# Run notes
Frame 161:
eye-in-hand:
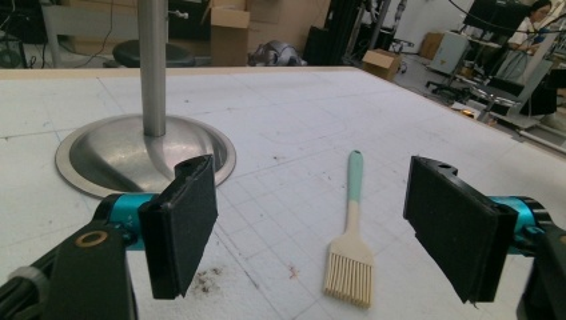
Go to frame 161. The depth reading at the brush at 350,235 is 22.9 centimeters.
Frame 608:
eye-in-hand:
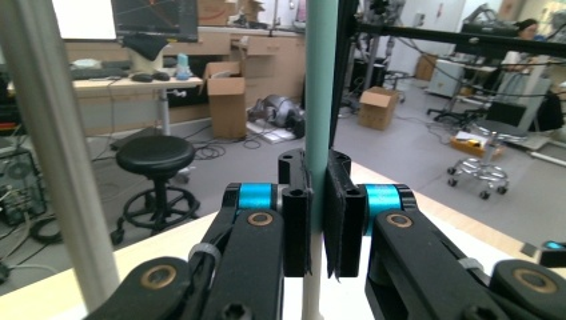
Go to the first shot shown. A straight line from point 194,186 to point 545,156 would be 64.3 centimeters long.
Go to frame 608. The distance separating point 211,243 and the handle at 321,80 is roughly 5.0 centimeters.
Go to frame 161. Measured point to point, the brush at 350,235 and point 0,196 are 24.8 centimeters apart.
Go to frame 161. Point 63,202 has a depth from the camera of 19.9 centimeters.
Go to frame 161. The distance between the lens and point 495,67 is 336.1 centimeters.
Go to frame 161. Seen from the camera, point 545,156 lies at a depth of 50.4 centimeters.
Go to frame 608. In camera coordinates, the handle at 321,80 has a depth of 7.7 centimeters.
